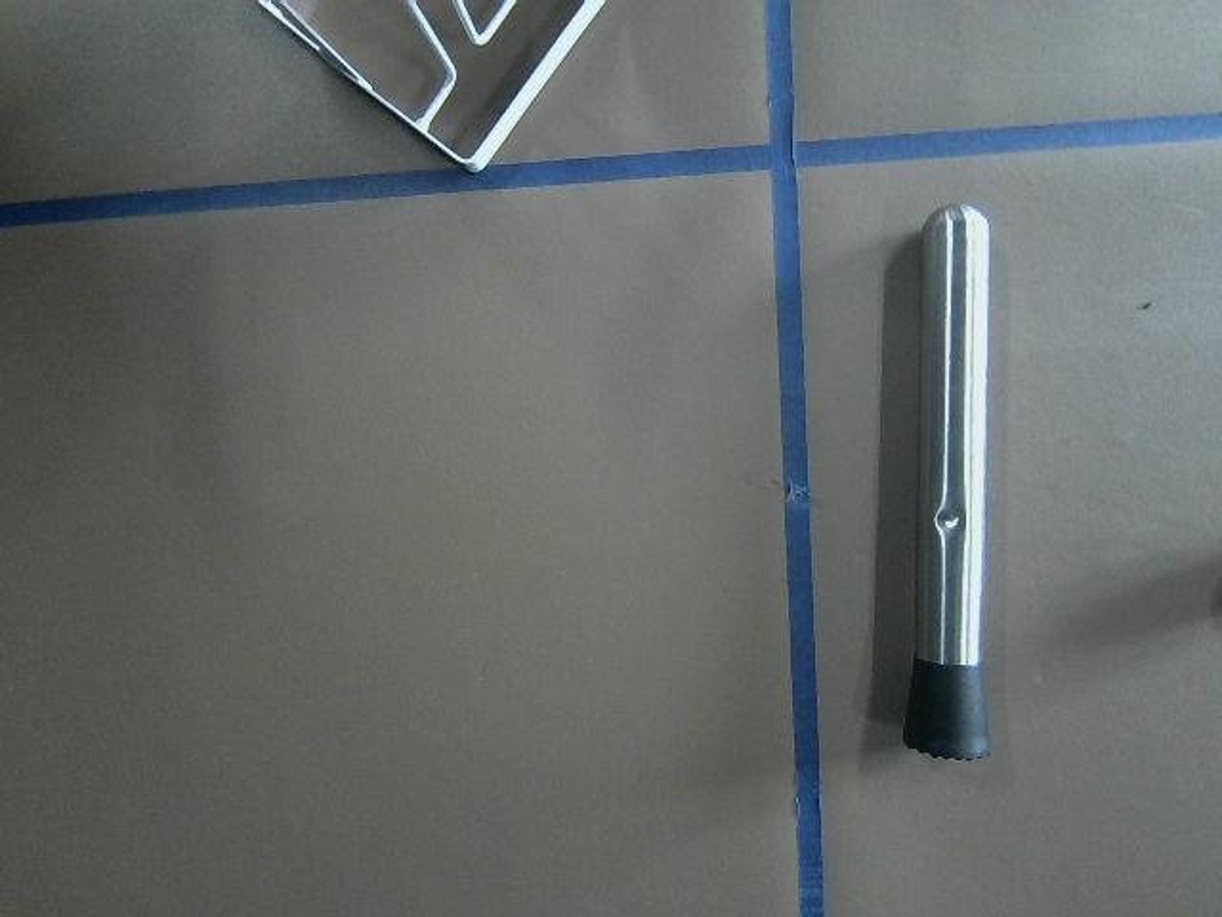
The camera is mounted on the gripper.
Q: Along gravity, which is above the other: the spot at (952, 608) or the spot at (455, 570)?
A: spot at (952, 608)
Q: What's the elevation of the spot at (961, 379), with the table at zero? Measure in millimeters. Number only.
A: 17
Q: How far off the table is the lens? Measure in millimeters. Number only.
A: 363
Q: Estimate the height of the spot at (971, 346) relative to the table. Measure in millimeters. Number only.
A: 16
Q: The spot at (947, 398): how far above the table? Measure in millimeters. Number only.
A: 17
